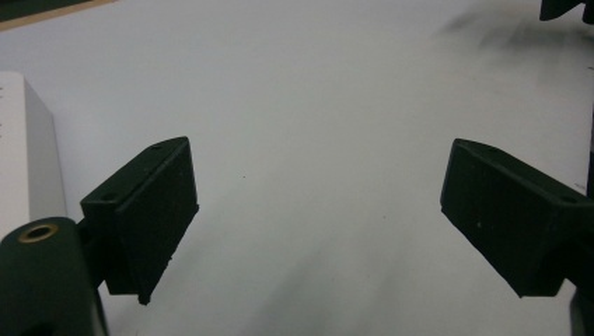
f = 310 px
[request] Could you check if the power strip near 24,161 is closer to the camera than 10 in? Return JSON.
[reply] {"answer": true}
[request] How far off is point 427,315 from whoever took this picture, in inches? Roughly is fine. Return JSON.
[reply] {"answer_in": 5}
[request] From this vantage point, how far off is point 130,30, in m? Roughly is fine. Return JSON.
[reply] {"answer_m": 0.33}
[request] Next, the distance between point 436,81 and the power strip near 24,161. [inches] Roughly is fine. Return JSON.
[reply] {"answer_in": 11}
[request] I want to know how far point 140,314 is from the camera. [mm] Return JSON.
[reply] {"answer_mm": 125}
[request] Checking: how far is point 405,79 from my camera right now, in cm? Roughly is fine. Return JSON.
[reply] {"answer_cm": 27}
